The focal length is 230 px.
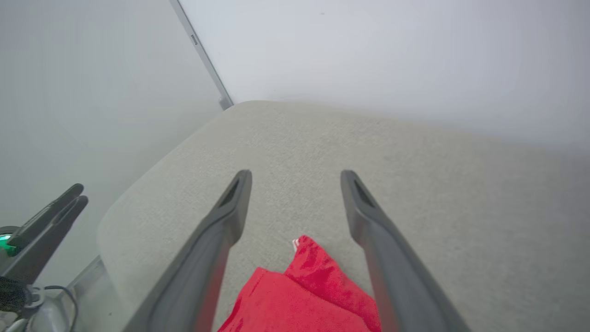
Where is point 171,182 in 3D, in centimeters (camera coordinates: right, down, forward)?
(-25.9, 4.2, 47.7)

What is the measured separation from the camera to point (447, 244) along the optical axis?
0.769ft

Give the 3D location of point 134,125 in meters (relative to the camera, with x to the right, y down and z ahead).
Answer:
(-0.586, -0.137, 0.825)

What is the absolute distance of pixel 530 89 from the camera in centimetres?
37.1

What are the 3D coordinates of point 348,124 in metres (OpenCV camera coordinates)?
(0.111, -0.075, 0.446)

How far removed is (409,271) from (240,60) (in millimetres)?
911

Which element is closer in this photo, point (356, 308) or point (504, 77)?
point (356, 308)

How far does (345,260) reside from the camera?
25.4 cm

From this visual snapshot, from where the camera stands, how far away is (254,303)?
0.230 meters

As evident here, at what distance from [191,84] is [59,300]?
93.5 cm

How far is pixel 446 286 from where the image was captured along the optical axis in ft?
0.678

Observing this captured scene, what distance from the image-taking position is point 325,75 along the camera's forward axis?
24.95 inches

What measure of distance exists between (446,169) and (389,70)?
0.303 m

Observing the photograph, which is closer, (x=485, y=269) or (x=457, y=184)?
(x=485, y=269)

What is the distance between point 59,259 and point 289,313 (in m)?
0.999

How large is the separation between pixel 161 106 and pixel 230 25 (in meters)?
0.408

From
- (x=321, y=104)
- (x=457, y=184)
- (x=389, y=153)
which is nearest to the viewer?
(x=457, y=184)

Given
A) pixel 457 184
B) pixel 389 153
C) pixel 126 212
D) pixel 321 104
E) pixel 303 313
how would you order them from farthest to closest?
pixel 321 104 > pixel 126 212 > pixel 389 153 > pixel 457 184 > pixel 303 313

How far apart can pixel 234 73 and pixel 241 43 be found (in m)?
0.162

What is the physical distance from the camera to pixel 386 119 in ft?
1.415

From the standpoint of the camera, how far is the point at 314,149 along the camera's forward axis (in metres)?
0.412

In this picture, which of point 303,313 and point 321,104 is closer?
point 303,313

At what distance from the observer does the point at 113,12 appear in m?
0.691
